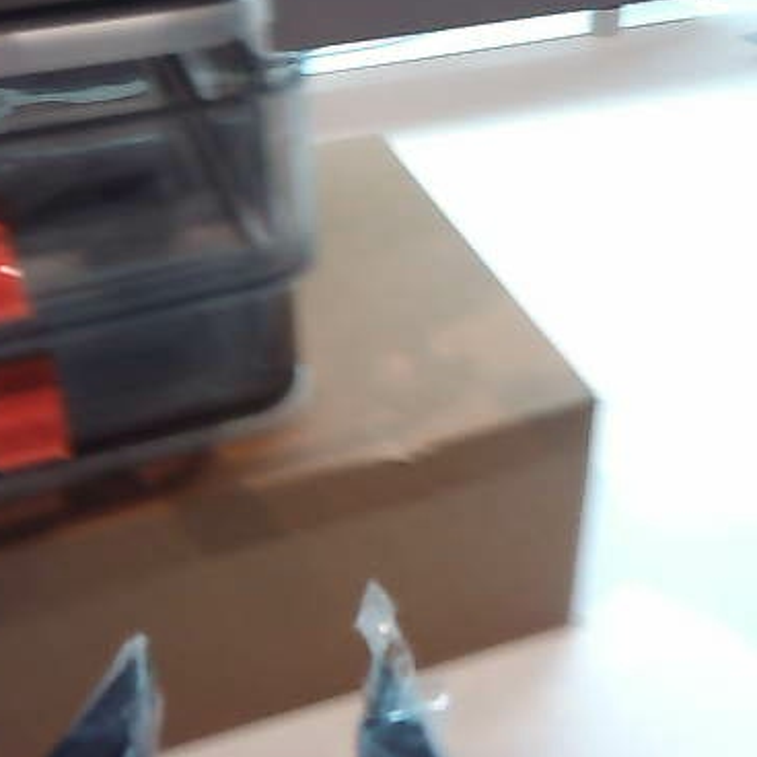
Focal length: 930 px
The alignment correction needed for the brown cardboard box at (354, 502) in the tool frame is 0.009 meters to the right and 0.081 meters down.
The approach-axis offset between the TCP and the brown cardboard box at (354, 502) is 0.125 meters.
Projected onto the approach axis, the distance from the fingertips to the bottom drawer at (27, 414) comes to 0.101 meters.
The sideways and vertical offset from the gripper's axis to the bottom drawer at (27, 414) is 0.061 meters to the left and 0.037 meters down.
